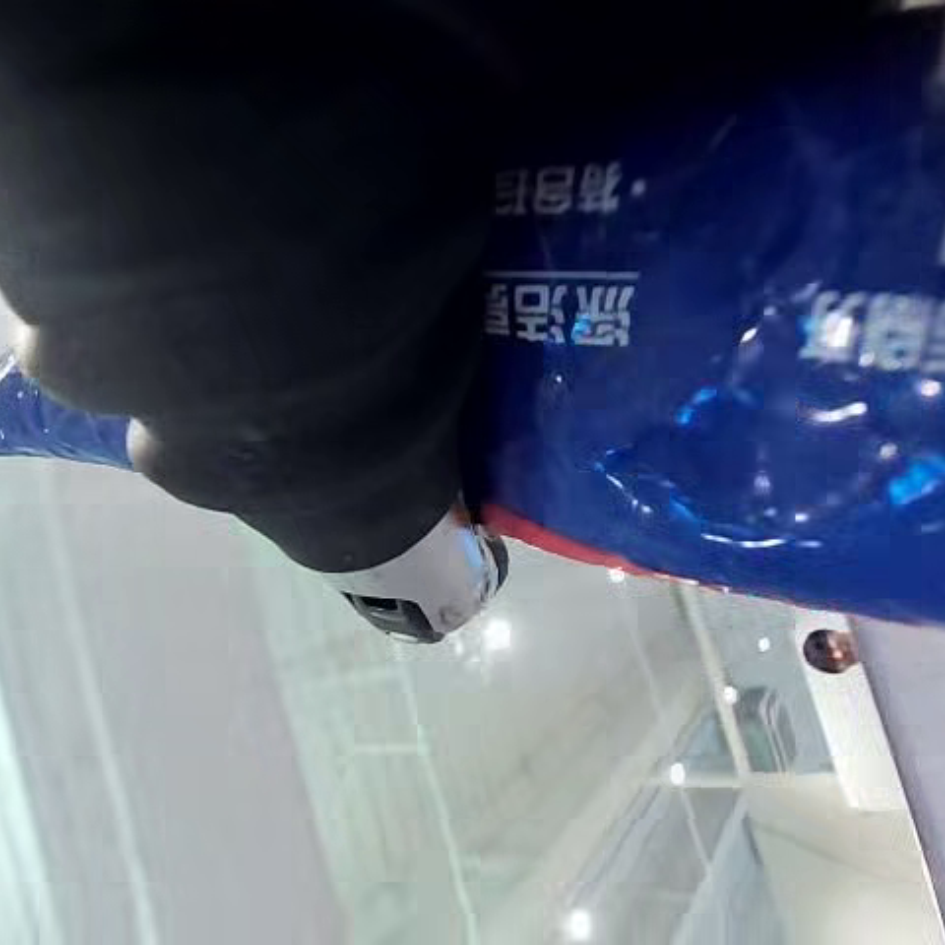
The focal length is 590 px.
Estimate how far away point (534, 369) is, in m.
0.069
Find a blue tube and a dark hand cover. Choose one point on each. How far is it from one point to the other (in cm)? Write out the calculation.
Blue tube: at (794, 396), depth ≈ 5.6 cm
Dark hand cover: at (247, 296), depth ≈ 5.2 cm
Offset across the image ≈ 5.1 cm
Depth offset = 5.6 - 5.2 = 0.4 cm
Straight-line distance = √(offset across the image² + depth offset²) = √(5.1² + 0.4²) = 5.1 cm
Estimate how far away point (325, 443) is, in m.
0.065
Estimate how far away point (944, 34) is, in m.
0.046
